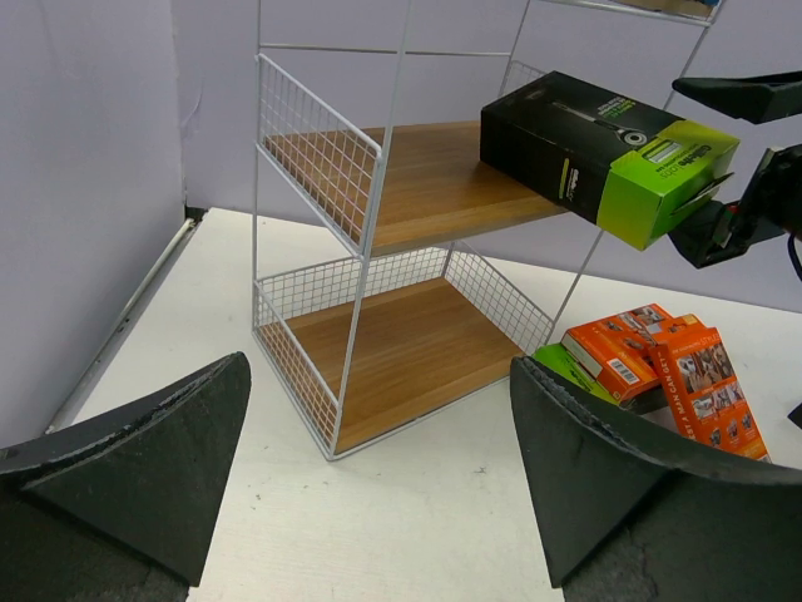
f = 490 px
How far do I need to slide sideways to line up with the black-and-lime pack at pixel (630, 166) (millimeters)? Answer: The horizontal offset in the image from the tool tip to the black-and-lime pack at pixel (630, 166) is 173 millimeters right.
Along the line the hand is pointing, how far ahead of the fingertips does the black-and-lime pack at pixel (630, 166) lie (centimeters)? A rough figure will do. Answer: In the pointing direction, the distance still to close between the jaws and the black-and-lime pack at pixel (630, 166) is 23 centimeters.
